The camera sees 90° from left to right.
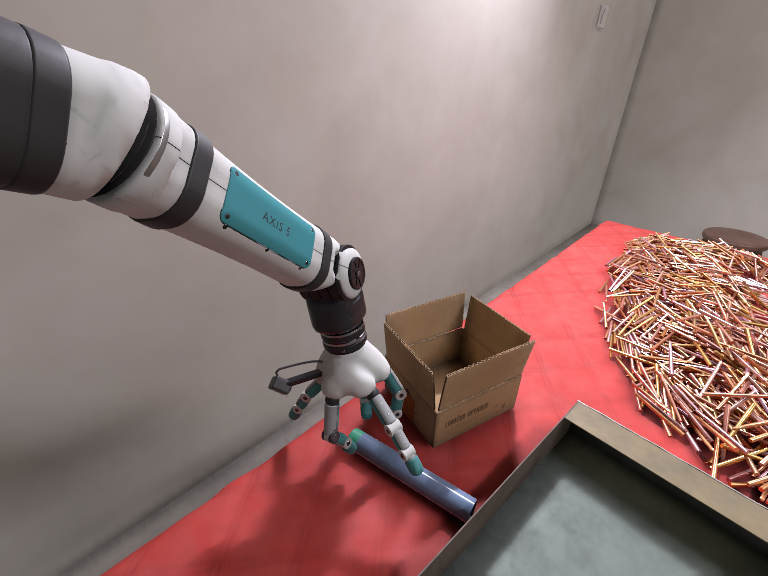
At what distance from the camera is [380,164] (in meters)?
1.086

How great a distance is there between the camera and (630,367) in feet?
2.564

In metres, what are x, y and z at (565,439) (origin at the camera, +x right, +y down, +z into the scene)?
(0.295, 0.246, 0.622)

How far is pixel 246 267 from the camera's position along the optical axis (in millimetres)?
895

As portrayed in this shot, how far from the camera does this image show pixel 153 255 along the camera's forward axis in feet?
2.425

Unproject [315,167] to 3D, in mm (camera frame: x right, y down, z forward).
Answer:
(-167, -294, 933)

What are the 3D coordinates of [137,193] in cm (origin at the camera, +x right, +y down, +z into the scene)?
(-14.7, -5.6, 22.8)

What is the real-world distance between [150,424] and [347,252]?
0.723 meters

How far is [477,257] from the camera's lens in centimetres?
172.4

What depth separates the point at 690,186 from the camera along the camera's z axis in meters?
2.365

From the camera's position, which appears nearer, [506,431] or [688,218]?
[506,431]

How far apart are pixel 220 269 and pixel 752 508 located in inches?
37.20

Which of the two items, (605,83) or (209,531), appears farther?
(605,83)

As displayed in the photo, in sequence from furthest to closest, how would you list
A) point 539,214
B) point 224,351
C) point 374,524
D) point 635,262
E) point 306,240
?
point 539,214, point 635,262, point 224,351, point 374,524, point 306,240

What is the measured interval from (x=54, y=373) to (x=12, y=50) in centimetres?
72.5

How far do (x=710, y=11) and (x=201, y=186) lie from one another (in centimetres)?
295.2

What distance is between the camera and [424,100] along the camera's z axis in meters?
1.122

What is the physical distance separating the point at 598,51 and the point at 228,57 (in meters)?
1.908

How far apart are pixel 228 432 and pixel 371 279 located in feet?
1.971

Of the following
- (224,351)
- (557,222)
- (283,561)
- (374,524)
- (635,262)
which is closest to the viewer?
(283,561)

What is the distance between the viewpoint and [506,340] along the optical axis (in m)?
0.658

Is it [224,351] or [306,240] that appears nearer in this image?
[306,240]

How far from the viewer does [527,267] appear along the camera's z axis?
218.7 cm
